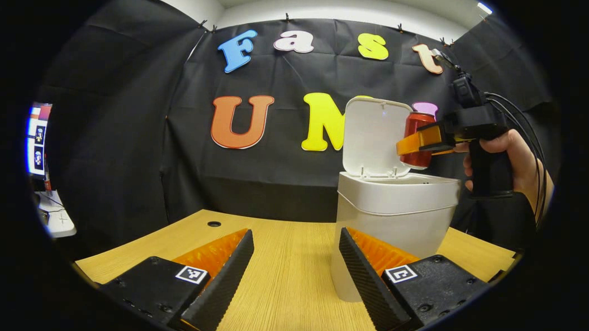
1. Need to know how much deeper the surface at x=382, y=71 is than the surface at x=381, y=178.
0.404 metres
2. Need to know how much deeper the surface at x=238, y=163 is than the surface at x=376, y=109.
0.398 metres
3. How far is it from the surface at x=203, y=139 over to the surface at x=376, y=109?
0.747 metres
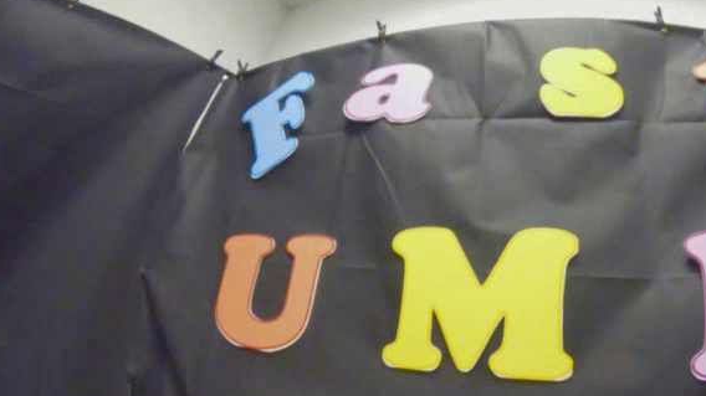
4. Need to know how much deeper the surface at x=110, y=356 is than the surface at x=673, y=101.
0.260 metres
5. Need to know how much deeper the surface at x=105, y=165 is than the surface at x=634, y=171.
0.412 metres
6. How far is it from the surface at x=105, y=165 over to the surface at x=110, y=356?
0.622 metres
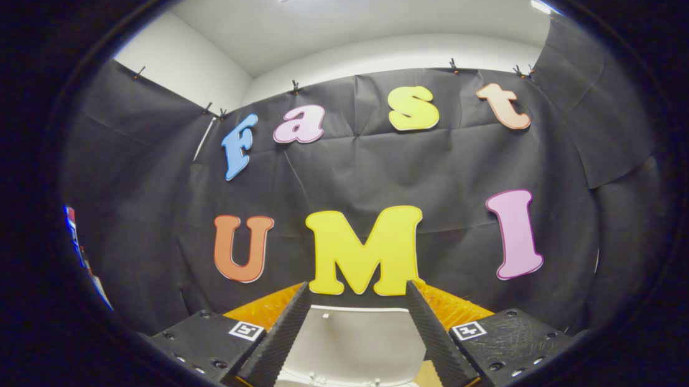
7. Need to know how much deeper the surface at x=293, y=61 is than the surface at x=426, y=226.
1.031 metres
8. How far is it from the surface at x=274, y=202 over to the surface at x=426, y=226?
0.525 metres
